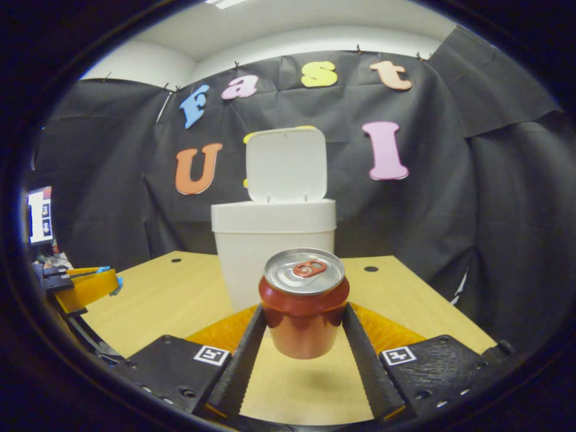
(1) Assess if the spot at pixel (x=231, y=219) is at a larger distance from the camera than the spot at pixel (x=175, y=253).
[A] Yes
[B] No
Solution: B
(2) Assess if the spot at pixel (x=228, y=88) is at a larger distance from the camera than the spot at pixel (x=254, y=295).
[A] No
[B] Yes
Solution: B
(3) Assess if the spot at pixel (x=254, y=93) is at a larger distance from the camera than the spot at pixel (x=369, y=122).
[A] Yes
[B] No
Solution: A
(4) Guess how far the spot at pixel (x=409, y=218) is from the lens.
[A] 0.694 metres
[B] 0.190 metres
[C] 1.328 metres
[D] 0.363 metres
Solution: A
